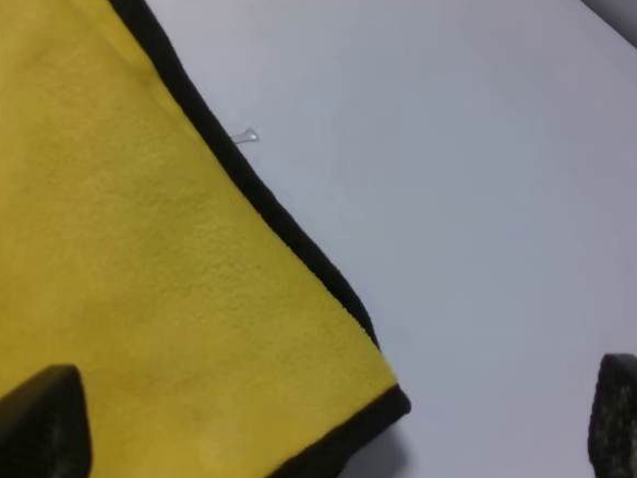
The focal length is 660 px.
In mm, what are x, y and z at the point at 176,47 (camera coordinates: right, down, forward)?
(-54, -72, 252)

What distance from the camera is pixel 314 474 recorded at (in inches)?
7.73

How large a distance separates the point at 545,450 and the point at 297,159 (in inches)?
5.26

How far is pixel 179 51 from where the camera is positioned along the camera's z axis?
252mm

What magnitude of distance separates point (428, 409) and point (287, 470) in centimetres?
5.6

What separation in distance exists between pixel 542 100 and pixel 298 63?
4.13 inches

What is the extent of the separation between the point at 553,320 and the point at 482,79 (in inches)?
4.09

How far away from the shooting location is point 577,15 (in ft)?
0.996

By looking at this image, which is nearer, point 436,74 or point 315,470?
point 315,470

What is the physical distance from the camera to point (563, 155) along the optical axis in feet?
0.903

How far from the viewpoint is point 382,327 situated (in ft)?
0.759

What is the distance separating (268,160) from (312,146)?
18mm

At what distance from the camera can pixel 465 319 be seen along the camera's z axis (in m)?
0.240

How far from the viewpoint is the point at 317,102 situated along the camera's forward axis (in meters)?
0.259

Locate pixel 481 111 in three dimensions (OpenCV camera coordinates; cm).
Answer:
(6.7, -5.2, 27.4)

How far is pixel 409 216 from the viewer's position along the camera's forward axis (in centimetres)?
25.0

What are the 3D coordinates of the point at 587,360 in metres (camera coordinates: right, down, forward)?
(0.098, 0.044, 0.244)

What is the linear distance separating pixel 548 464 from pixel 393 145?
0.416 feet

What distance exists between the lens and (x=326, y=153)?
0.251 m
